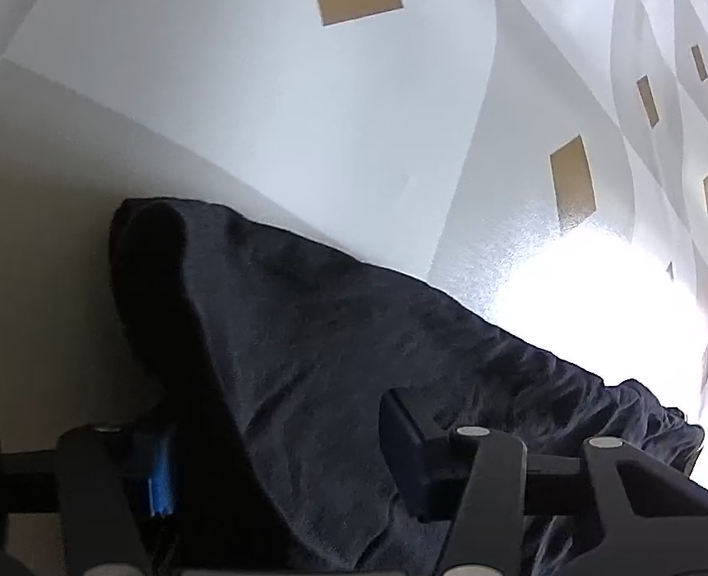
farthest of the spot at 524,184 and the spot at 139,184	The spot at 524,184.
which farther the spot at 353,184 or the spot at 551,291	The spot at 551,291.
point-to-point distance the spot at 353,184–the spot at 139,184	8 centimeters.
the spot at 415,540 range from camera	23 centimeters.
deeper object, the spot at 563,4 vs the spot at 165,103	The spot at 563,4.
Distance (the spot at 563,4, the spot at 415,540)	34 centimeters.
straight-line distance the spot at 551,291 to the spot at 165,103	21 centimeters.
